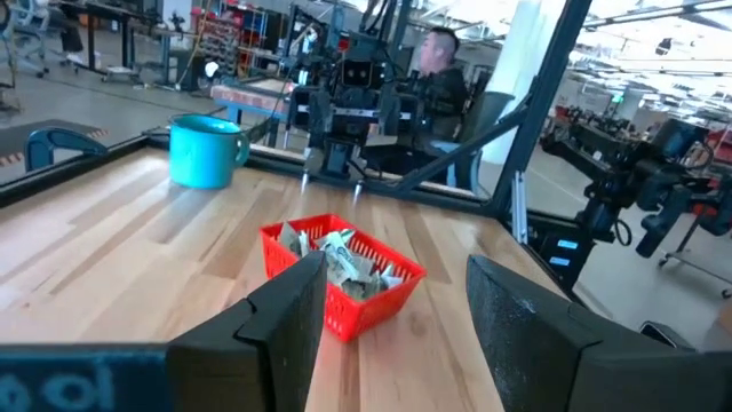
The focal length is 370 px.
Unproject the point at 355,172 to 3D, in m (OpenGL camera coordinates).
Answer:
(-0.027, 0.074, -0.737)

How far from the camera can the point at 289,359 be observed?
74mm

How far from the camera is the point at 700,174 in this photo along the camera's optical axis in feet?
2.04

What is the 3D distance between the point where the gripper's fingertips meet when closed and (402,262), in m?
0.30

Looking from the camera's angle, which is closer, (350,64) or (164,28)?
(350,64)

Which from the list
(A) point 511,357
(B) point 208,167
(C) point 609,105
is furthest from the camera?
(C) point 609,105

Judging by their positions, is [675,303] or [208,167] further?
[675,303]

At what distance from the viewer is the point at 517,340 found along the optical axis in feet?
0.27

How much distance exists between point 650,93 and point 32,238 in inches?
159.06

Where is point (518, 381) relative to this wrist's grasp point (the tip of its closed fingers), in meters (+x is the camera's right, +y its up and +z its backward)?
(0.023, -0.019, 0.029)

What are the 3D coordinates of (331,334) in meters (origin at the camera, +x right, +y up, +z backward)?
(-0.035, -0.116, -0.344)

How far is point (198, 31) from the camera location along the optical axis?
3583 mm

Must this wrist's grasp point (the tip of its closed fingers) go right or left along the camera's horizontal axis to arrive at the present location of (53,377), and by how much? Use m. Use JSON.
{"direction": "left", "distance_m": 0.041}

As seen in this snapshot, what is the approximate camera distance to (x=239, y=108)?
1.88m

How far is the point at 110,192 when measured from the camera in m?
0.49

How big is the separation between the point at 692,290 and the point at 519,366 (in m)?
3.46

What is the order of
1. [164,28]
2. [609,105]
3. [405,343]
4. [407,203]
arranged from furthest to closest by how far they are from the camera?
1. [164,28]
2. [609,105]
3. [407,203]
4. [405,343]

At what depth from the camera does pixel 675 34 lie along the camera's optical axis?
3.06 meters

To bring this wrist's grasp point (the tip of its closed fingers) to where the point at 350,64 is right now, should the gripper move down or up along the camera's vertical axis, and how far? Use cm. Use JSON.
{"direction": "up", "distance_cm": 23.4}

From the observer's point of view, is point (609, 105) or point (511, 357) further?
point (609, 105)

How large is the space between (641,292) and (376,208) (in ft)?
8.31

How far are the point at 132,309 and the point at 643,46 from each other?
411.0cm

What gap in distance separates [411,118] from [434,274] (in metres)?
0.25

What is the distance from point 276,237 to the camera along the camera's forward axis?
16.16 inches

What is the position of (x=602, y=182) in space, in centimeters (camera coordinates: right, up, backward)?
(44.5, 5.2, -70.0)

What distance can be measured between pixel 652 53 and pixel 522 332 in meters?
4.13

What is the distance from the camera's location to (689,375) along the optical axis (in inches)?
1.69
